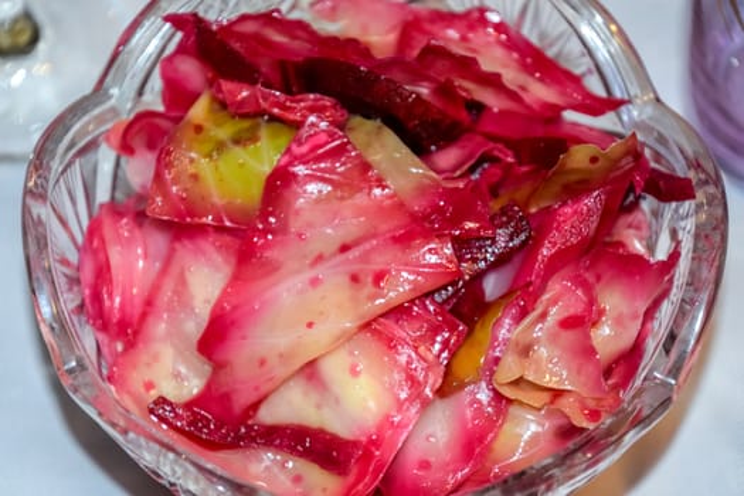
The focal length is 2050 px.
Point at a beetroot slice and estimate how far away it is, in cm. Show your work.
Pixel: (379, 101)
Edges: (294, 64), (458, 136)
Span in pixels = √((458 - 294)² + (136 - 64)²) = 179 px
Actual span ≈ 4.2 cm
Distance = focal length × actual span / span in pixels = 2050 × 4.2 / 179 = 48.1 cm
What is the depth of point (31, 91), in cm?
57.2
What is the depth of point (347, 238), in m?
0.454
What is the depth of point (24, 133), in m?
0.560
